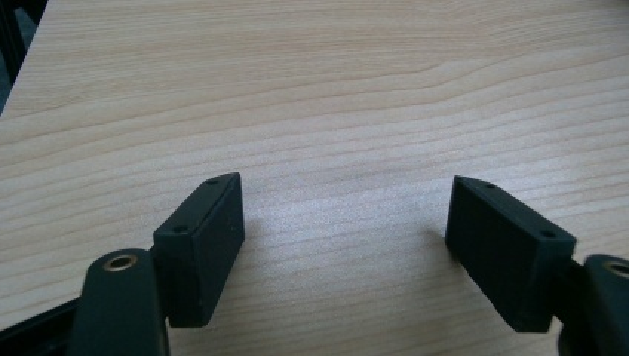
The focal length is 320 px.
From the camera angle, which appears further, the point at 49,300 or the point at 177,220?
the point at 49,300

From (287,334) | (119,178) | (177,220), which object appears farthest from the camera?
(119,178)

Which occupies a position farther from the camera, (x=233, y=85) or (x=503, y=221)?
(x=233, y=85)

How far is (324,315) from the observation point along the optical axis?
98 mm

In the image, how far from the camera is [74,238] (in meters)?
0.109

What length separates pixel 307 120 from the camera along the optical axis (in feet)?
0.439

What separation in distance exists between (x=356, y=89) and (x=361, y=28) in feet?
0.136

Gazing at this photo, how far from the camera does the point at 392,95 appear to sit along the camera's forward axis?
0.462 feet

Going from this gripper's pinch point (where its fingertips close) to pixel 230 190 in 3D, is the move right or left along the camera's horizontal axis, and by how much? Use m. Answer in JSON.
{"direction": "left", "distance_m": 0.031}

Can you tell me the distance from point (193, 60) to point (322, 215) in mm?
98

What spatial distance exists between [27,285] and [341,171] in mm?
110

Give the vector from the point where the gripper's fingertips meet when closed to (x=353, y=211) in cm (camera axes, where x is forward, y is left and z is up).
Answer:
(0.1, -0.4, -0.4)

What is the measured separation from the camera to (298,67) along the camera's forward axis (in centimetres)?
14.9

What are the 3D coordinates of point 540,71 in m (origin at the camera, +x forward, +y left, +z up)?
(0.149, -0.105, 0.050)

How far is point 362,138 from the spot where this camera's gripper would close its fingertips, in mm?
30

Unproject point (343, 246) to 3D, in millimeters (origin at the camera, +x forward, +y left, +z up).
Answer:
(109, -10, -23)

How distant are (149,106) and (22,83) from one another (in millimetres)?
61

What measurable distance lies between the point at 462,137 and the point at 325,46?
0.076 m

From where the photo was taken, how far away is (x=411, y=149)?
127 millimetres

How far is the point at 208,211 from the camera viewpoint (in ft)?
0.235

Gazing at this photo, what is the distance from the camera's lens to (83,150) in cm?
12.6

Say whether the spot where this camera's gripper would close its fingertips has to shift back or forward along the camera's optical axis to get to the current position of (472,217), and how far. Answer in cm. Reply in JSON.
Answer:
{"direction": "back", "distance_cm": 3.1}

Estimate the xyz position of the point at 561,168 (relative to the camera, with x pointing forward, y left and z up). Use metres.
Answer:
(0.124, -0.096, 0.004)

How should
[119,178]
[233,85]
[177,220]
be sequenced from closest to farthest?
1. [177,220]
2. [119,178]
3. [233,85]

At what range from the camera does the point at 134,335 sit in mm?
46

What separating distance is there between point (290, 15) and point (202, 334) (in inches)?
5.93

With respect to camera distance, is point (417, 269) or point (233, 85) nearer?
point (417, 269)
